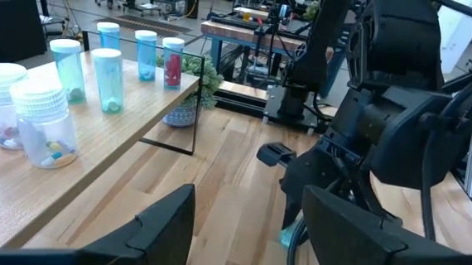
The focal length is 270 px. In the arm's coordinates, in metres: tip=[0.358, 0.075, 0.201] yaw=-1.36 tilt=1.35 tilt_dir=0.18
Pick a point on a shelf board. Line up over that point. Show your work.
Shelf board: at (87, 166)
Spot straight below the gripper: below the picture
Gap right in the picture ~ -0.116 m
Gap up in the picture ~ 0.091 m
Picture right, in the arm's axes = (cos(yaw), sin(yaw)) = (cos(-1.36), sin(-1.36)) = (0.209, -0.978)
Picture up, in the arm's axes = (-sin(yaw), cos(yaw)) = (0.978, 0.209)
Move = gap right * picture right + gap up * picture up = -0.116 * (0.209, -0.978) + 0.091 * (0.978, 0.209) = (0.065, 0.132) m
New position = tip + move = (0.358, 0.075) + (0.065, 0.132) = (0.423, 0.207) m
Length of the move = sqrt(0.065**2 + 0.132**2) = 0.147 m
Lined up before the move (within 0.02 m)? 0.147 >= 0.02, so no
